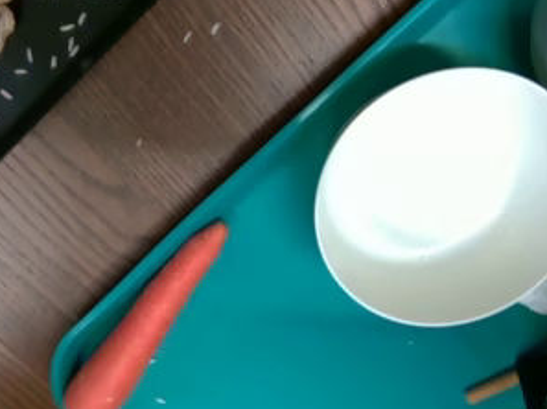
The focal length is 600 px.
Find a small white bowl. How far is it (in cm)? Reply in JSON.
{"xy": [450, 203], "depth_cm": 30.2}
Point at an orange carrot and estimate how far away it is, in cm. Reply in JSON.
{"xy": [107, 378], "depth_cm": 31.5}
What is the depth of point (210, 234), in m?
0.303
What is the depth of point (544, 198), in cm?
27.6
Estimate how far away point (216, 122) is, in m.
0.299
